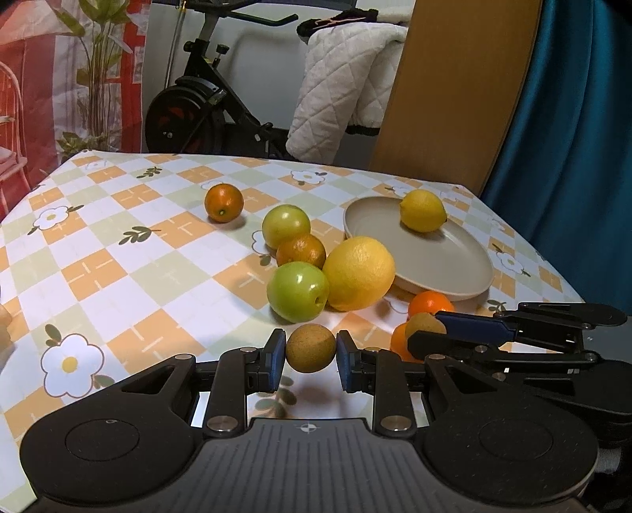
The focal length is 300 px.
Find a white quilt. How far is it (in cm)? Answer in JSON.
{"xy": [352, 61], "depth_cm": 67.7}
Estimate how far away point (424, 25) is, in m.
0.477
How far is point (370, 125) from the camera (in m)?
0.826
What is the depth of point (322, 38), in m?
0.732
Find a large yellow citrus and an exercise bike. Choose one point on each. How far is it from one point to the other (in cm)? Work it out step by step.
Large yellow citrus: pixel (358, 269), depth ≈ 22.3 cm
Exercise bike: pixel (185, 120), depth ≈ 107.9 cm
Offset across the image ≈ 85.2 cm
Depth offset = 107.9 - 22.3 = 85.6 cm
Distance = √(offset across the image² + depth offset²) = √(85.2² + 85.6²) = 120.8 cm
